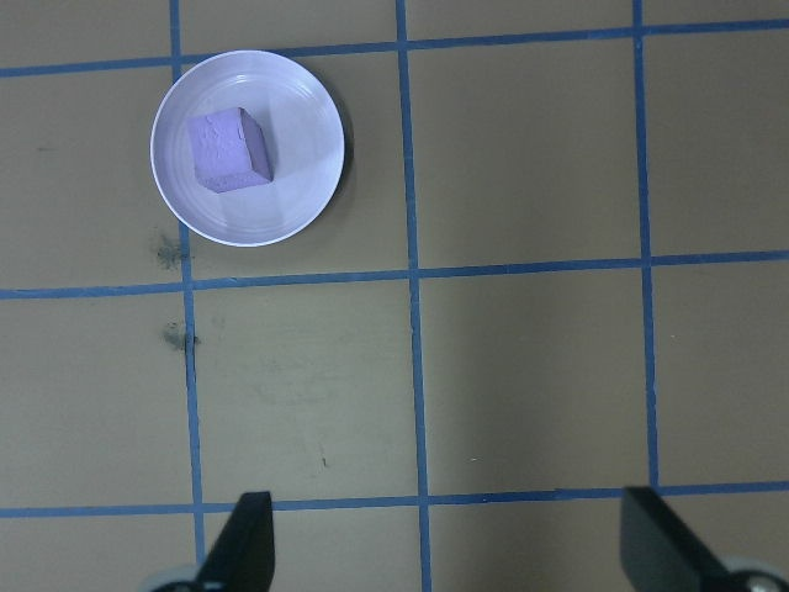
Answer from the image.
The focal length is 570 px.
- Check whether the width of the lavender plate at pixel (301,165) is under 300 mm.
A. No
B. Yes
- B
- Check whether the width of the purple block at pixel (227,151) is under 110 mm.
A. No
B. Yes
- B
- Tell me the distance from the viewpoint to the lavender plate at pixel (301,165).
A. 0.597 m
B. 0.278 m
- A
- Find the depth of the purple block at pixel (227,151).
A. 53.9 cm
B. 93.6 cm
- A
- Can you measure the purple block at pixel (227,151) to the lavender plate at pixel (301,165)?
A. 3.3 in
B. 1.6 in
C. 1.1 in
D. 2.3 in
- A
